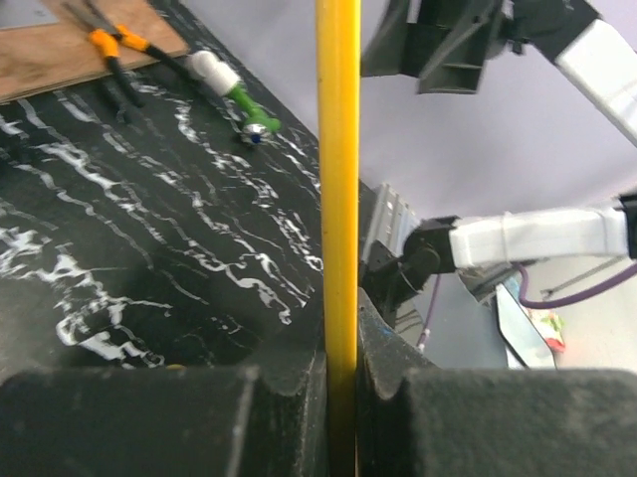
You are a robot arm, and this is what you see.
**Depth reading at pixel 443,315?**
Approx. 74.8 centimetres.

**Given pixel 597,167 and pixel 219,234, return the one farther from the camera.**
Pixel 597,167.

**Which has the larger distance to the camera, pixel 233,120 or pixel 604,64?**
Pixel 233,120.

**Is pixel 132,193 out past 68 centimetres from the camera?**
No.

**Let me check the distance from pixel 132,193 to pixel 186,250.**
Approx. 7.5 centimetres.

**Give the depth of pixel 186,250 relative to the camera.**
Approx. 43.8 centimetres.

